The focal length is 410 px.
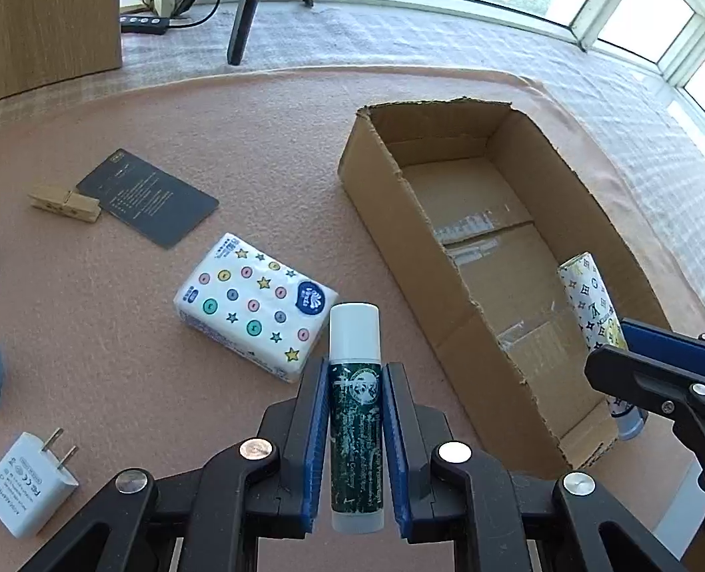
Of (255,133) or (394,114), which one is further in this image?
(255,133)

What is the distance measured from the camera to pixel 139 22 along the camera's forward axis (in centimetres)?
33.4

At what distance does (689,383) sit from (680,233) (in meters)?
0.520

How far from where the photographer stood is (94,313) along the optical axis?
206mm

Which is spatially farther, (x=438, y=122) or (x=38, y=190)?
(x=438, y=122)

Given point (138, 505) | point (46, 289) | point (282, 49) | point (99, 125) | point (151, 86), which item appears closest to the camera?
point (138, 505)

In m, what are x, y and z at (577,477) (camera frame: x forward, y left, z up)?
(0.069, -0.046, -0.041)

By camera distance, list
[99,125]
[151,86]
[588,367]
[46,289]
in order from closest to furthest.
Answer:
1. [588,367]
2. [46,289]
3. [99,125]
4. [151,86]

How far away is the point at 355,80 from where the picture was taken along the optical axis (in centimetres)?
37.7

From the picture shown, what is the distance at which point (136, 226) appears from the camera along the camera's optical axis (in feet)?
0.781

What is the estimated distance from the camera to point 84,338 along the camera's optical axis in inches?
7.77

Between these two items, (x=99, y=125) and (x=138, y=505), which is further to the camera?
(x=99, y=125)

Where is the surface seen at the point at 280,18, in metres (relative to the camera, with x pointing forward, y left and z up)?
(0.417, 0.088, 0.323)

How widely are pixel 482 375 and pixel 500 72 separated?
45.1 centimetres

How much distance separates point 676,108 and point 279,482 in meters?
1.401

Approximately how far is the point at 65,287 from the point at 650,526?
0.464 m

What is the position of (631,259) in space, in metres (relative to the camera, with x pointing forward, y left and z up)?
(0.267, -0.218, 0.018)

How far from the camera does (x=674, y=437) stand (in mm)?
278

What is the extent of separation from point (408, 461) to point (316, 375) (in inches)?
1.58

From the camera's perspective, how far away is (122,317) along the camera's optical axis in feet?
0.690

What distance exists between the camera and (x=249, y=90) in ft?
1.077

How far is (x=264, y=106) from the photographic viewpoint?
323 mm

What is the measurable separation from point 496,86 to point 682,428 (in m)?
0.478
